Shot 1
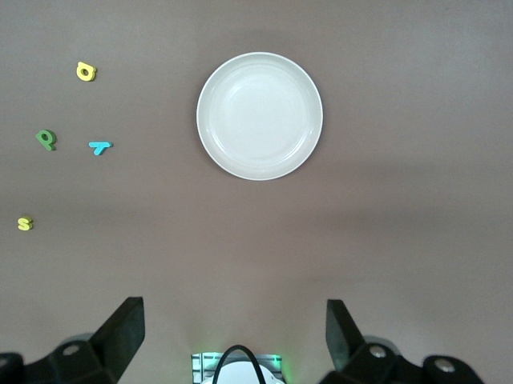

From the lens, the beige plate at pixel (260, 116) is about 0.505 m away.
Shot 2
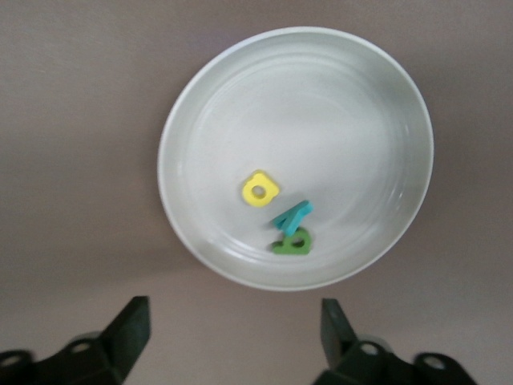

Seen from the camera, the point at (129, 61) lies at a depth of 0.210 m.
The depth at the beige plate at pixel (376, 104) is 0.219 m.
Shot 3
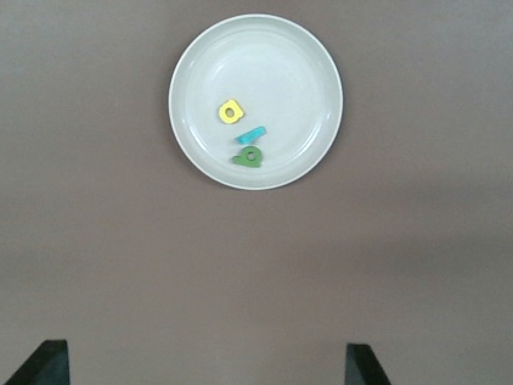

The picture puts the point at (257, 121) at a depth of 0.560 m.
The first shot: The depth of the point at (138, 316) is 0.144 m.
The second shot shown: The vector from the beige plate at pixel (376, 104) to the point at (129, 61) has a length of 0.174 m.
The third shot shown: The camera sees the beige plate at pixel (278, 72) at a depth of 0.546 m.
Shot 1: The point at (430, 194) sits 0.555 m from the camera.
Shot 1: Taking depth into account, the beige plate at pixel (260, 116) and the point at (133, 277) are 0.399 m apart.
